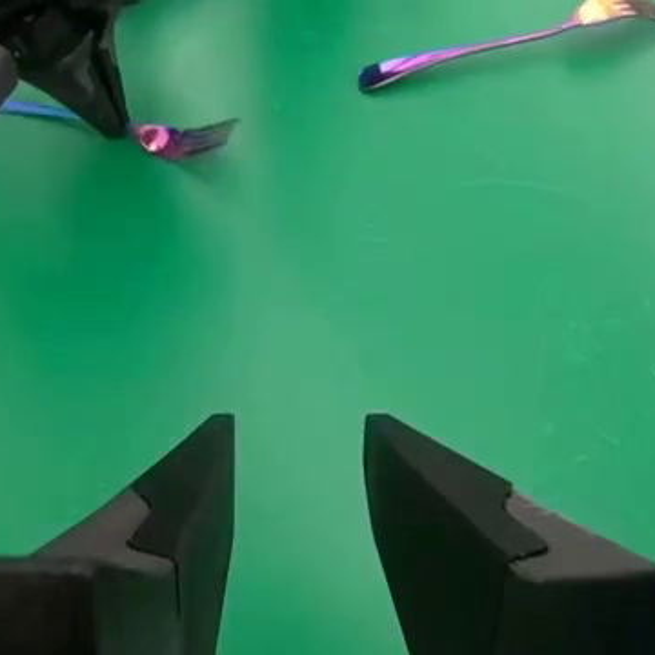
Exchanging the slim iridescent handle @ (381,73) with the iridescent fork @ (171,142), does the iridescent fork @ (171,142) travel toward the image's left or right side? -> right
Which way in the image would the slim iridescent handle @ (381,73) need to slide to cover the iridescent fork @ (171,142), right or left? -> left
